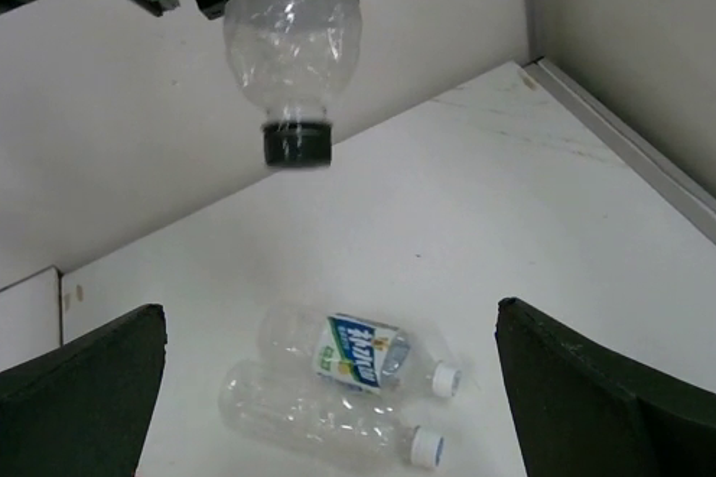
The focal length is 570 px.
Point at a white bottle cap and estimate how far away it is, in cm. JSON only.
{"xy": [426, 441], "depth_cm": 47.3}
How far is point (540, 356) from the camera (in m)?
0.114
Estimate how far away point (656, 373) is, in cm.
9.4
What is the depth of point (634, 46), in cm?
63.7
